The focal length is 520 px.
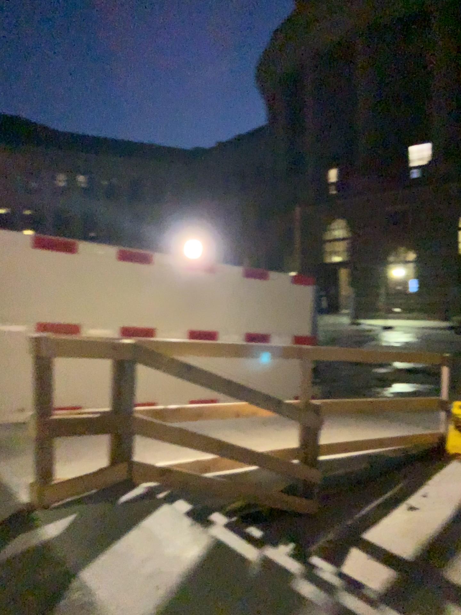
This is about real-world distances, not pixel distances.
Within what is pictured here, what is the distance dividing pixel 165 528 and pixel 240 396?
1.55 meters

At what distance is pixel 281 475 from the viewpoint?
15.4 feet

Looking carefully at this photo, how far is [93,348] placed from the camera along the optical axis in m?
3.50

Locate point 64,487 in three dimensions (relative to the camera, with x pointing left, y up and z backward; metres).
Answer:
(1.11, -1.26, -3.47)

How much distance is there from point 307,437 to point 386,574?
4.39ft

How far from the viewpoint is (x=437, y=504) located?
480cm

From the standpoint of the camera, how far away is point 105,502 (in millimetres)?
3246

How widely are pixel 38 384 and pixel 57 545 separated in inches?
37.8

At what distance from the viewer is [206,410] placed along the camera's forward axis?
4.30 meters

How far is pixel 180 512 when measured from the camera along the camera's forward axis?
10.3 feet

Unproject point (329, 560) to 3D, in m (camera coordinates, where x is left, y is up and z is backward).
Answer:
(-0.75, -1.95, -3.90)

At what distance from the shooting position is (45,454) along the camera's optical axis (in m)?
3.30

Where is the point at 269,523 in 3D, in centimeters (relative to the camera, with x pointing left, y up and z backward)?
(-33, -185, -429)

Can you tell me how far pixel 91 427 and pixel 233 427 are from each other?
4.57 feet

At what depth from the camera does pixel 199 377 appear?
13.0ft

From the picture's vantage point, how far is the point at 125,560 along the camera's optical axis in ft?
8.36
